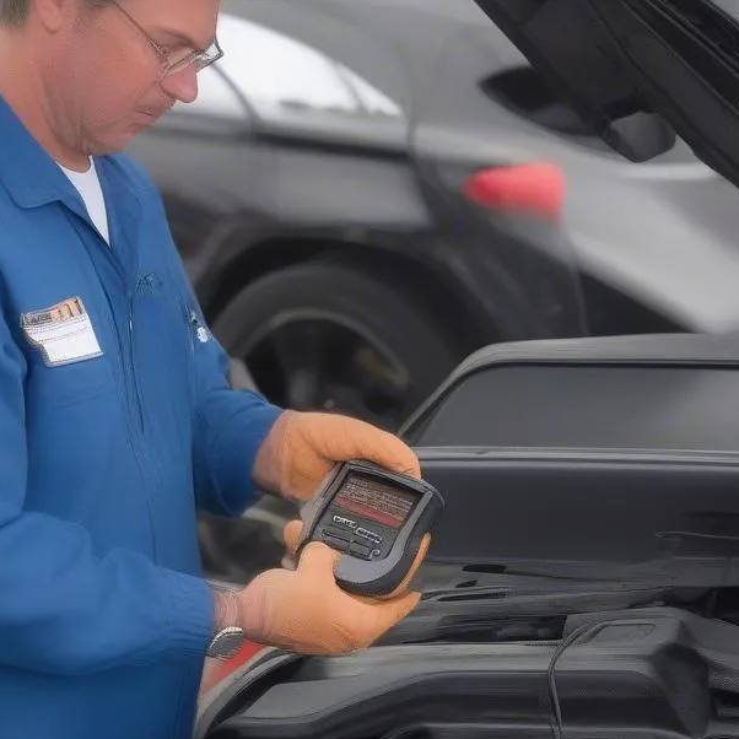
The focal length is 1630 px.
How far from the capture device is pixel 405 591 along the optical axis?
1753 millimetres

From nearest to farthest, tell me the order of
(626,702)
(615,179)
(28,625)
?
(28,625) → (626,702) → (615,179)

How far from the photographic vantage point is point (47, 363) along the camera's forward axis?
1.55 metres

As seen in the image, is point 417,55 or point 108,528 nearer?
point 108,528

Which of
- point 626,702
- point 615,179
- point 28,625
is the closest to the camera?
point 28,625

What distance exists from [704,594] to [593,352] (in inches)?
18.8

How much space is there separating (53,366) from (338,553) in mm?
362

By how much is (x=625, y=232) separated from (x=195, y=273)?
1213mm

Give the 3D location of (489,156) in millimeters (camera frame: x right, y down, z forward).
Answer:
(310, -551, 4238)

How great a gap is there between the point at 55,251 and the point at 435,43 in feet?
9.70

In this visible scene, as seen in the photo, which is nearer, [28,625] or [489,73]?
[28,625]

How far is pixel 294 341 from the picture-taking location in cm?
452

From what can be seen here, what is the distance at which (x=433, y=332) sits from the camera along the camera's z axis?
431 centimetres

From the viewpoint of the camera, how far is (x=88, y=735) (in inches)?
64.8

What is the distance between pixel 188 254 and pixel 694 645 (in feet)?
9.56

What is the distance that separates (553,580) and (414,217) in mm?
2178

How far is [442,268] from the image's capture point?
4278 mm

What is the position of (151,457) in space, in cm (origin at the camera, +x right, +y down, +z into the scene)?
(-22, 9, 167)

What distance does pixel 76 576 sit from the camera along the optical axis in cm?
146

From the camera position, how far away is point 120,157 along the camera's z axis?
6.00ft

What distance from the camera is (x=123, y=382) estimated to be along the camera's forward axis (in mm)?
1636

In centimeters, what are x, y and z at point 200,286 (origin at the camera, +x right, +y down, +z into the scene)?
(-47, -23, 459)

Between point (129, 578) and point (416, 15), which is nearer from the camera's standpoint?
point (129, 578)
